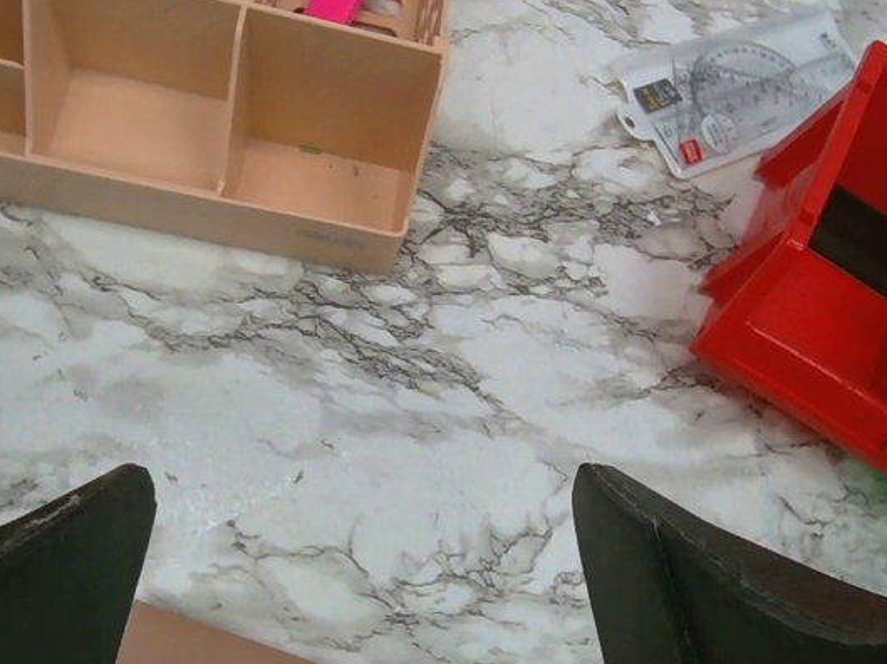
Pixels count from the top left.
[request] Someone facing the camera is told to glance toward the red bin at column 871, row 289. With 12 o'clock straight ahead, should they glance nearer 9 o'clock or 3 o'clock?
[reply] 9 o'clock
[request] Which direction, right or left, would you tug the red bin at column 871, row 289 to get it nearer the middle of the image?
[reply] left
